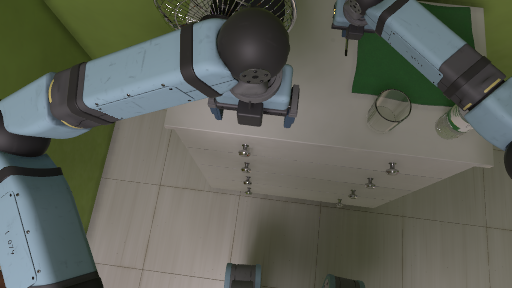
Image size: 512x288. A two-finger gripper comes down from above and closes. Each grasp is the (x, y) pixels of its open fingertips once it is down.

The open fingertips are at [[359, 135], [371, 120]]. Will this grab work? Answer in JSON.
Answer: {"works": false, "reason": "finger_hits_object"}

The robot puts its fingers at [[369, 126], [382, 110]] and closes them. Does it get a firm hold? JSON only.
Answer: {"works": true}

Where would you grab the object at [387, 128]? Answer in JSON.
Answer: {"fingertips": [[366, 108], [397, 131]]}

